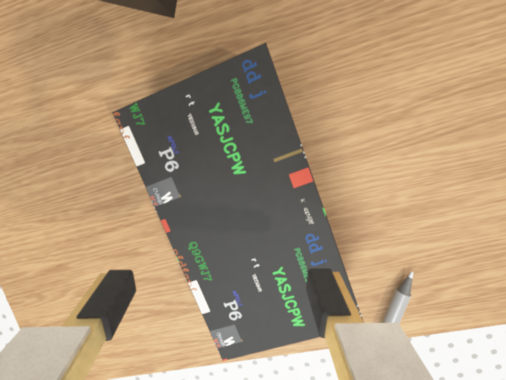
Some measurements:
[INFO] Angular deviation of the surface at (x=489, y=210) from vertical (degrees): 90
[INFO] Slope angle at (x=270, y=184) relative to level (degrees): 0
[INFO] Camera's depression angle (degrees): 77
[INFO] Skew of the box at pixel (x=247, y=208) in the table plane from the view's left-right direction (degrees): 69
